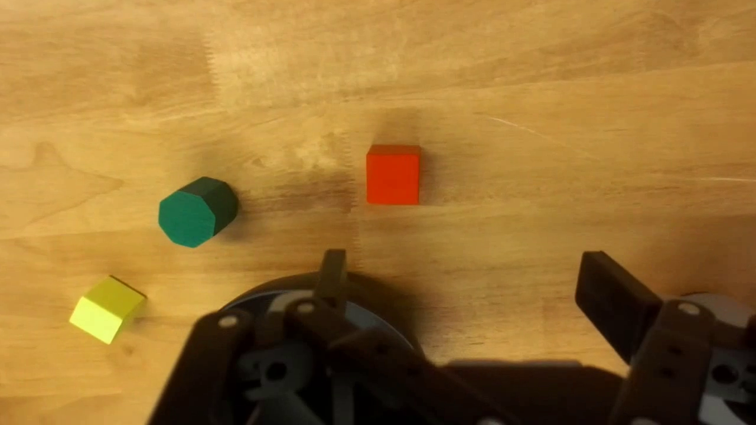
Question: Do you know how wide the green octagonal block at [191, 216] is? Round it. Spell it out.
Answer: four centimetres

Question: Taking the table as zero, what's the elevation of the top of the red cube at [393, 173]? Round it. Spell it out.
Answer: three centimetres

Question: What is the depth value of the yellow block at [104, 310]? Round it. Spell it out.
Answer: thirty-two centimetres

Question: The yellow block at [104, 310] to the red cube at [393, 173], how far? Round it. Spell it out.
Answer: twenty-four centimetres

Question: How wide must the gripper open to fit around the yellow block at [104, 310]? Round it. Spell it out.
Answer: four centimetres

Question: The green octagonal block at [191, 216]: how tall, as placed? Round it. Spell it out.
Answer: four centimetres

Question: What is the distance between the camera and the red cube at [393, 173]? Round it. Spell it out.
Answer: twenty-six centimetres

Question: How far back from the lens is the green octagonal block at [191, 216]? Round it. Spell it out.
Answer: twenty-eight centimetres

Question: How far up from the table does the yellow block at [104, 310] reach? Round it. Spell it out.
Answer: three centimetres

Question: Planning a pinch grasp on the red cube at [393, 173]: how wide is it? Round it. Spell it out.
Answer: three centimetres

